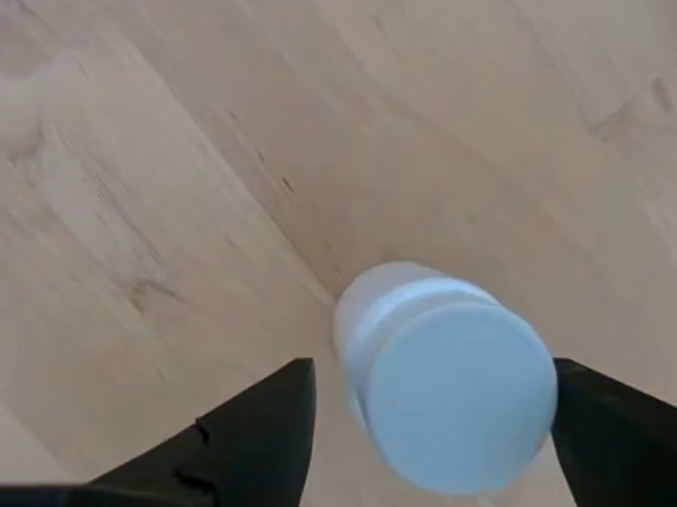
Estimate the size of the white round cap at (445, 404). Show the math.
True span ≈ 3.4 cm
Opposite edges: (368, 431), (555, 368)
Apparent span = √((555 - 368)² + (431 - 368)²) = 197 px
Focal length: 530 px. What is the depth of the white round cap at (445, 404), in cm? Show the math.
Distance = focal length · true span / apparent span = 530 · 3.4 / 197 = 9.1 cm
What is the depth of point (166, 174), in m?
0.147
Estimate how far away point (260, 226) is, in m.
0.154
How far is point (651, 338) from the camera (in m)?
0.176
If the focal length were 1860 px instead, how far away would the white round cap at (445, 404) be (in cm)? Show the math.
Distance = focal length · true span / apparent span = 1860 · 3.4 / 197 = 32.1 cm
